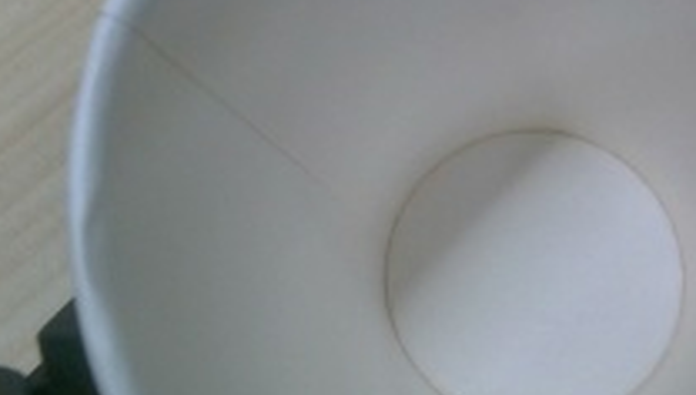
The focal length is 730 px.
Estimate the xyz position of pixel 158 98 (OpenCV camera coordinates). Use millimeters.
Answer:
(-17, -9, 72)

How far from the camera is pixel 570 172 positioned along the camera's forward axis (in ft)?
0.437

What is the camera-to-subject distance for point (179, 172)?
76 mm

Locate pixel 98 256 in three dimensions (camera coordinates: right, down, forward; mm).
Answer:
(-21, 5, 66)

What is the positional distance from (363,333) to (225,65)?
0.045m

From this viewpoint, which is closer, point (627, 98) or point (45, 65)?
point (627, 98)

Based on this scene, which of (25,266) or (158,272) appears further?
(25,266)

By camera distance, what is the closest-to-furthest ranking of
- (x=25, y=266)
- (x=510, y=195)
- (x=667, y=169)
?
(x=667, y=169), (x=510, y=195), (x=25, y=266)

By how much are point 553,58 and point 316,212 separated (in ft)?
0.135

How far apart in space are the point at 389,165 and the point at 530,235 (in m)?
0.040

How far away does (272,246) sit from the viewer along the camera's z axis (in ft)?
0.291

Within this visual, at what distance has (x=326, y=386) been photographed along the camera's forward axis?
0.293 feet

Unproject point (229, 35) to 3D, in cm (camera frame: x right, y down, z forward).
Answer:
(-1.2, -1.7, 7.6)

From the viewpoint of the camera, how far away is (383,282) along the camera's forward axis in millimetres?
124

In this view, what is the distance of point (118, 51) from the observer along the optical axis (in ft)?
0.223

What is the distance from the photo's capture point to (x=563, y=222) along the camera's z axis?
0.446 ft

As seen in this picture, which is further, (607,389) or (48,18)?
(48,18)

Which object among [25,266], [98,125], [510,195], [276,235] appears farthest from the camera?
[25,266]

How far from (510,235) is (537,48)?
0.046 meters

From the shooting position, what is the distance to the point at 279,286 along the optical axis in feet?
0.292

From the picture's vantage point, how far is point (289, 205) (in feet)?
0.301

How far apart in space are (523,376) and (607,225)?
36 millimetres
